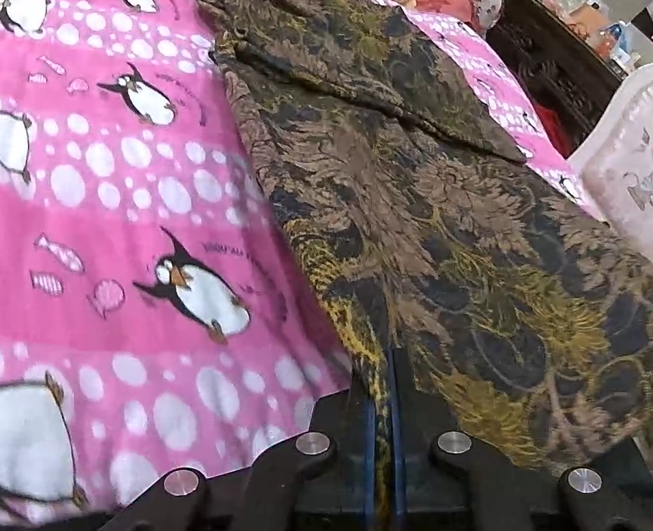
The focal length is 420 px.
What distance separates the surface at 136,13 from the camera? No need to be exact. Approx. 28 centimeters.
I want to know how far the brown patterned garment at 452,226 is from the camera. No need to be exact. Approx. 34 centimeters.
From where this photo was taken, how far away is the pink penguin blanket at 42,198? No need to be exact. Approx. 16 centimeters.
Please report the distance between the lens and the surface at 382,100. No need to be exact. Approx. 39 centimeters.
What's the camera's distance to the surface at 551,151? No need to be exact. Approx. 66 centimeters.
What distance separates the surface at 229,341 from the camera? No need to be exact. Approx. 19 centimeters.
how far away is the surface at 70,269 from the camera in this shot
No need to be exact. Approx. 16 centimeters.
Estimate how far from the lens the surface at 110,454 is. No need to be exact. Approx. 13 centimeters.
